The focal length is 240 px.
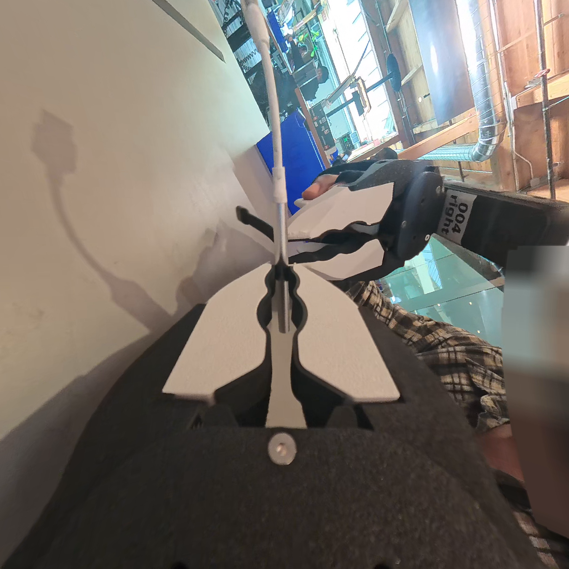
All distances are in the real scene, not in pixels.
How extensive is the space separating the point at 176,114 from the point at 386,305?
43.6 centimetres

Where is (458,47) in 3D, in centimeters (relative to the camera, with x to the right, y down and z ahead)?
(222.8, -302.7, 305.0)

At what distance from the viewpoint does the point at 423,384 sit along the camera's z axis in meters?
0.067

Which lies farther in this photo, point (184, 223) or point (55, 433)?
point (184, 223)

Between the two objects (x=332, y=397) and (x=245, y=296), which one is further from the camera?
(x=245, y=296)

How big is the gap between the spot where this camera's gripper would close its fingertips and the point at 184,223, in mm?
107

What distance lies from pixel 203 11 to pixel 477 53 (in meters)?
3.716

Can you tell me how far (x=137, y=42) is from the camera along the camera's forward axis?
0.232 m

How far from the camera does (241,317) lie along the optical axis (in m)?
0.088

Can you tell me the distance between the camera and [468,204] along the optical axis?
18.2 centimetres

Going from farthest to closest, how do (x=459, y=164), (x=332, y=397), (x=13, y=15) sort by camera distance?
(x=459, y=164) → (x=13, y=15) → (x=332, y=397)

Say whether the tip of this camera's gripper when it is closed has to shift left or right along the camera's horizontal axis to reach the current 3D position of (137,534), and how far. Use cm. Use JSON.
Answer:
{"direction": "left", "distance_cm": 2.3}

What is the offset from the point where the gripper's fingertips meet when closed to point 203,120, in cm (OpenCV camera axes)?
(-10.2, -19.8, 15.9)

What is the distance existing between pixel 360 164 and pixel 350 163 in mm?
14

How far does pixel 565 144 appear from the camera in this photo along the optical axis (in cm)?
291.7

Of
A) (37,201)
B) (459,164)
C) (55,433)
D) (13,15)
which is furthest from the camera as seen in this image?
(459,164)

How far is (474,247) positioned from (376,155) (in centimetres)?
71.5

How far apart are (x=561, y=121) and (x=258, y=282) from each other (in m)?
4.722

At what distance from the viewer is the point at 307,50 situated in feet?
11.039

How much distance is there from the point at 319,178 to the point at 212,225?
11.1cm

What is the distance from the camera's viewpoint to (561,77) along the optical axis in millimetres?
2375

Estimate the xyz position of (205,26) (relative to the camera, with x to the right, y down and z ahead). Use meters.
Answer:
(-0.154, -0.505, 0.468)

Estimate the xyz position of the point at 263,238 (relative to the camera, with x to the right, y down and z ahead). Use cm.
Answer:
(-3.0, -6.7, 34.4)

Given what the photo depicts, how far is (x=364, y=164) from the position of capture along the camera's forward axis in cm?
19.3

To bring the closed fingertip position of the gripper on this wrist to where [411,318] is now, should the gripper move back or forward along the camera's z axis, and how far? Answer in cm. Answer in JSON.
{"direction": "forward", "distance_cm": 31.5}

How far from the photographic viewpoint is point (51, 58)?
0.468ft
